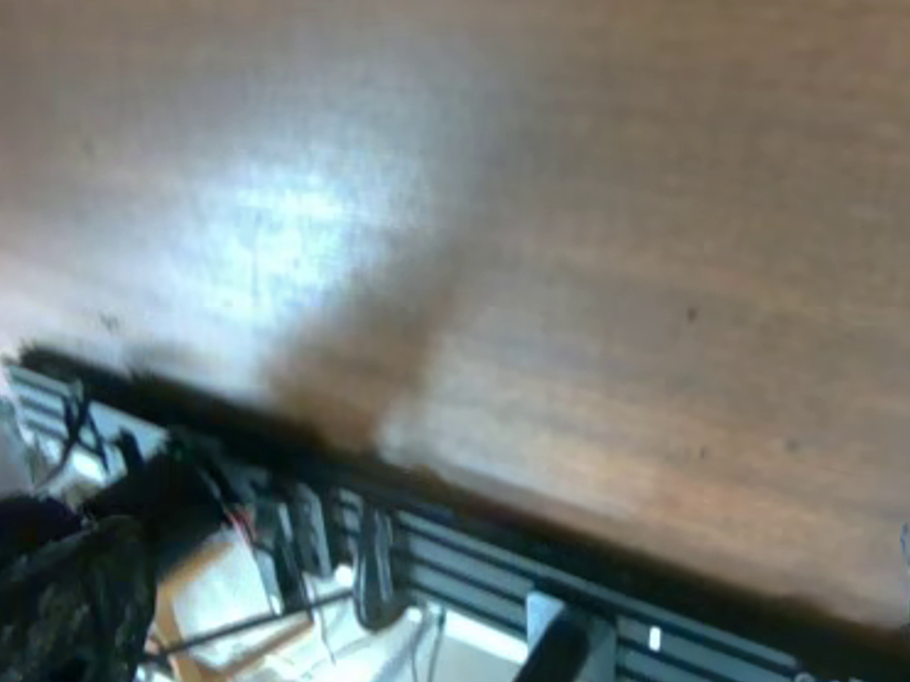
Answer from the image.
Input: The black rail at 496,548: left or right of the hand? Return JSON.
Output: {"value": "left"}
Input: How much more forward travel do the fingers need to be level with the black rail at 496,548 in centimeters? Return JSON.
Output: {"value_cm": 22.9}
